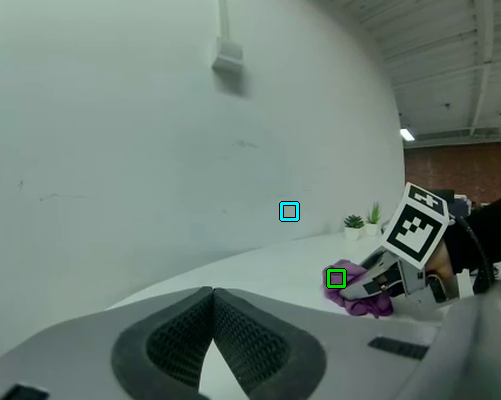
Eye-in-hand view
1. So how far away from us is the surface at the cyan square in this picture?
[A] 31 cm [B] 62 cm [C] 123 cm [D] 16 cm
B
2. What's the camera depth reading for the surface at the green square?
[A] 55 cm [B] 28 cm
B
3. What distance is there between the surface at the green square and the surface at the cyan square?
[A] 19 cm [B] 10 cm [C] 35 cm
C
